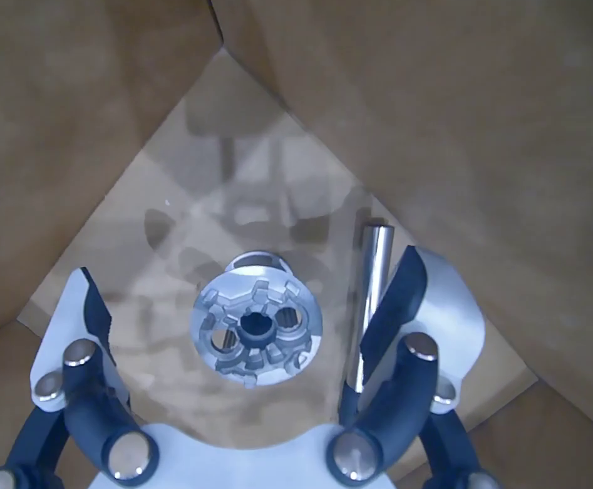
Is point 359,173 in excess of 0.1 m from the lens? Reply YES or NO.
YES
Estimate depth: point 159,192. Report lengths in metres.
0.168 m
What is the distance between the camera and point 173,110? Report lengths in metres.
0.157 m
